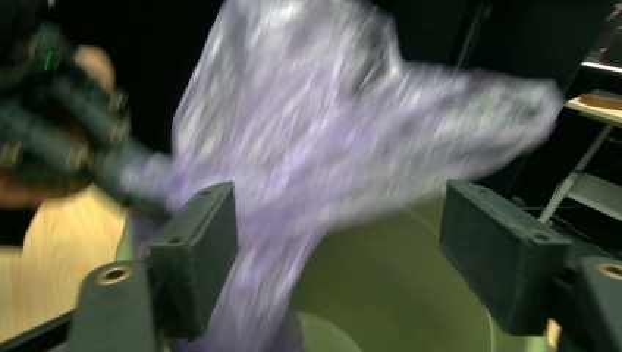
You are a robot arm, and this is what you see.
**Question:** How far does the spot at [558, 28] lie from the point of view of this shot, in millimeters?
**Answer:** roughly 1386 mm

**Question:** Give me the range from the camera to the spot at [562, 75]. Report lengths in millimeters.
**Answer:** roughly 1349 mm

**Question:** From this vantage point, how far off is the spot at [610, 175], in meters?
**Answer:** roughly 1.535 m

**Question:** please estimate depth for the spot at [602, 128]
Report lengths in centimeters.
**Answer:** roughly 143.1 cm

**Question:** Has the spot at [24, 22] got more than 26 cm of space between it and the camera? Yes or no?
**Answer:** no

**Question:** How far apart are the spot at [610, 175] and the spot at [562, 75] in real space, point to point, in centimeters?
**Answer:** roughly 60.0 cm

